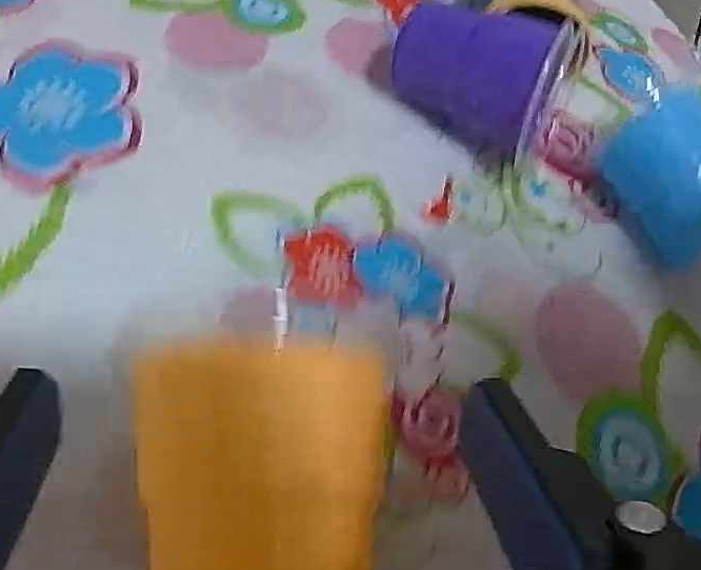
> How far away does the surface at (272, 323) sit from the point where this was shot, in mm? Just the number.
212
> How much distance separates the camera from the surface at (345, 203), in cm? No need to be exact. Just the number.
25
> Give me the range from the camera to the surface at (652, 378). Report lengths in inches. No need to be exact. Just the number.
9
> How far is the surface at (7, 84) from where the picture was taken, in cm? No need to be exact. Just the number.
24
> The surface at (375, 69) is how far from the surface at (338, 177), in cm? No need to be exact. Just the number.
8
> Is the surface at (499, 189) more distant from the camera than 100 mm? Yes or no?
Yes
